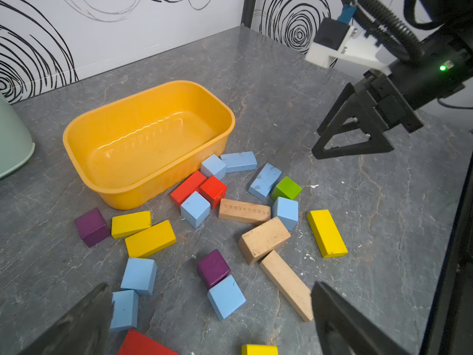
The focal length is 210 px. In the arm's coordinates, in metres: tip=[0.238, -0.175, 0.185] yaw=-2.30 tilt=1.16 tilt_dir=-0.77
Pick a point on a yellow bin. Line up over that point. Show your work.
Yellow bin: pixel (137, 144)
Spot straight below the gripper: (196, 326)
Offset right in the image ≈ -0.117 m
Offset up in the image ≈ 0.252 m
Image right, in the arm's axes = (cos(yaw), sin(yaw)) = (cos(-2.30), sin(-2.30)) = (-0.666, -0.746)
Image up, in the arm's axes = (-sin(yaw), cos(yaw)) = (0.746, -0.666)
Move = offset right × image right + offset up × image up = -0.117 × (-0.666, -0.746) + 0.252 × (0.746, -0.666) = (0.266, -0.081) m
Target = tip + move = (0.238, -0.175) + (0.266, -0.081) = (0.504, -0.256) m
Length of the move = √(0.266² + (-0.081)²) = 0.278 m
Already lined up (within 0.02 m)? 0.278 ≥ 0.02, so no
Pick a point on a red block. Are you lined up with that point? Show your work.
Red block: pixel (190, 185)
Spot straight below the gripper: (196, 326)
Offset right in the image ≈ -0.016 m
Offset up in the image ≈ 0.167 m
Image right, in the arm's axes = (cos(yaw), sin(yaw)) = (cos(-2.30), sin(-2.30)) = (-0.666, -0.746)
Image up, in the arm's axes = (-sin(yaw), cos(yaw)) = (0.746, -0.666)
Move = offset right × image right + offset up × image up = -0.016 × (-0.666, -0.746) + 0.167 × (0.746, -0.666) = (0.135, -0.099) m
Target = tip + move = (0.238, -0.175) + (0.135, -0.099) = (0.373, -0.274) m
Length of the move = √(0.135² + (-0.099)²) = 0.167 m
Lined up (within 0.02 m)? 0.167 ≥ 0.02, so no
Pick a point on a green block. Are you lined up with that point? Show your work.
Green block: pixel (286, 189)
Spot straight below the gripper: (196, 326)
Offset right in the image ≈ 0.126 m
Offset up in the image ≈ 0.154 m
Image right, in the arm's axes = (cos(yaw), sin(yaw)) = (cos(-2.30), sin(-2.30)) = (-0.666, -0.746)
Image up, in the arm's axes = (-sin(yaw), cos(yaw)) = (0.746, -0.666)
Move = offset right × image right + offset up × image up = 0.126 × (-0.666, -0.746) + 0.154 × (0.746, -0.666) = (0.031, -0.197) m
Target = tip + move = (0.238, -0.175) + (0.031, -0.197) = (0.269, -0.372) m
Length of the move = √(0.031² + (-0.197)²) = 0.199 m
Lined up (within 0.02 m)? 0.199 ≥ 0.02, so no
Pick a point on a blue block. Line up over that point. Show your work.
Blue block: pixel (141, 269)
Spot straight below the gripper: (196, 326)
Offset right in the image ≈ -0.065 m
Offset up in the image ≈ 0.047 m
Image right, in the arm's axes = (cos(yaw), sin(yaw)) = (cos(-2.30), sin(-2.30)) = (-0.666, -0.746)
Image up, in the arm's axes = (-sin(yaw), cos(yaw)) = (0.746, -0.666)
Move = offset right × image right + offset up × image up = -0.065 × (-0.666, -0.746) + 0.047 × (0.746, -0.666) = (0.078, 0.017) m
Target = tip + move = (0.238, -0.175) + (0.078, 0.017) = (0.316, -0.158) m
Length of the move = √(0.078² + 0.017²) = 0.080 m
Already lined up (within 0.02 m)? 0.080 ≥ 0.02, so no
